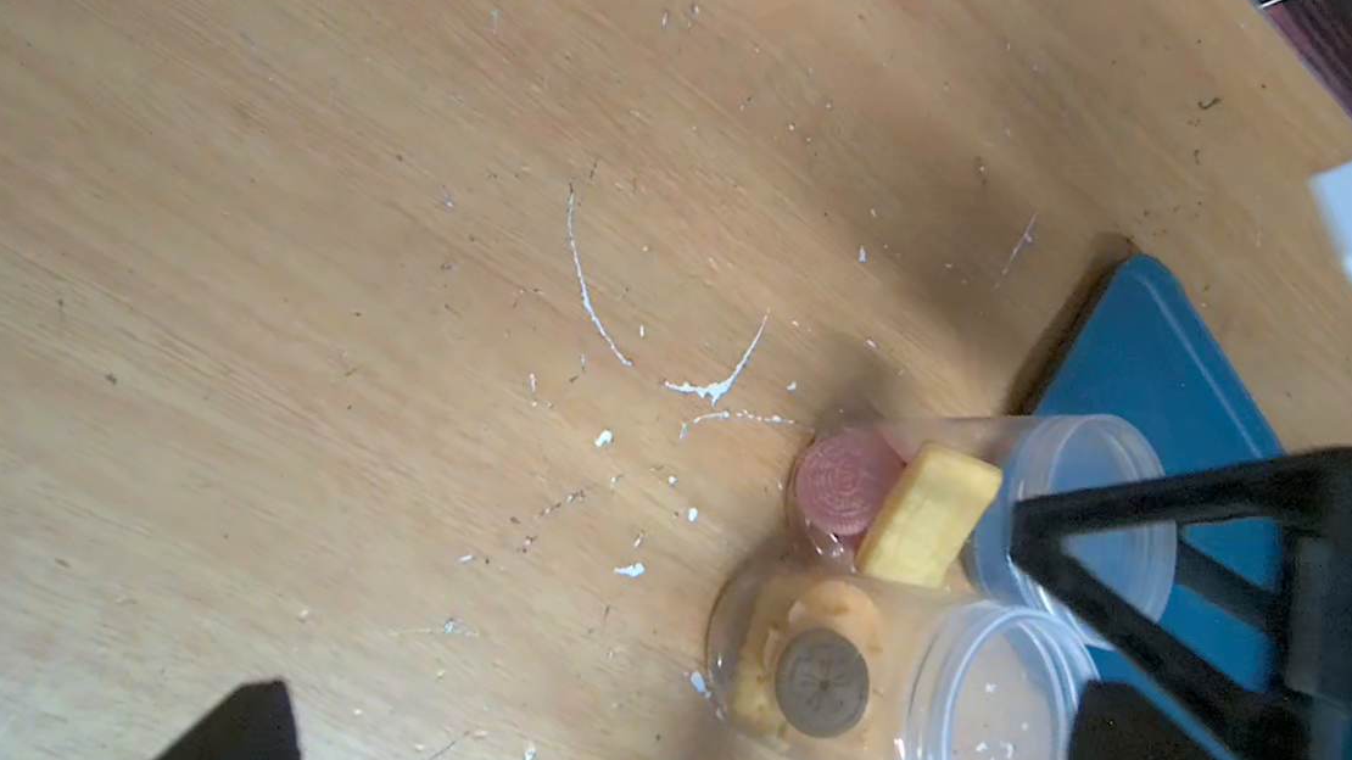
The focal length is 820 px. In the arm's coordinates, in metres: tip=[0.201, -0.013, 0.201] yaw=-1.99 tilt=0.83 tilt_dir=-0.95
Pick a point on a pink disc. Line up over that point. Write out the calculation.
Pink disc: at (849, 481)
Spot straight below the gripper: (371, 559)
Error right in the picture ~ 0.169 m
Error up in the picture ~ 0.021 m
Picture right, in the arm's axes = (cos(yaw), sin(yaw)) = (cos(-1.99), sin(-1.99)) = (-0.407, -0.913)
Picture up, in the arm's axes = (-sin(yaw), cos(yaw)) = (0.913, -0.407)
Move = error right * picture right + error up * picture up = 0.169 * (-0.407, -0.913) + 0.021 * (0.913, -0.407) = (-0.050, -0.163) m
Target = tip + move = (0.201, -0.013) + (-0.050, -0.163) = (0.151, -0.176) m
Length of the move = sqrt((-0.050)**2 + (-0.163)**2) = 0.170 m
Lined up before moving (within 0.02 m)? 0.170 >= 0.02, so no
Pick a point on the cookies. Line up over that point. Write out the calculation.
Cookies: at (934, 518)
Spot straight below the gripper: (371, 559)
Error right in the picture ~ 0.174 m
Error up in the picture ~ 0.010 m
Picture right, in the arm's axes = (cos(yaw), sin(yaw)) = (cos(-1.99), sin(-1.99)) = (-0.407, -0.913)
Picture up, in the arm's axes = (-sin(yaw), cos(yaw)) = (0.913, -0.407)
Move = error right * picture right + error up * picture up = 0.174 * (-0.407, -0.913) + 0.010 * (0.913, -0.407) = (-0.062, -0.163) m
Target = tip + move = (0.201, -0.013) + (-0.062, -0.163) = (0.139, -0.176) m
Length of the move = sqrt((-0.062)**2 + (-0.163)**2) = 0.174 m
Lined up before moving (within 0.02 m)? 0.174 >= 0.02, so no
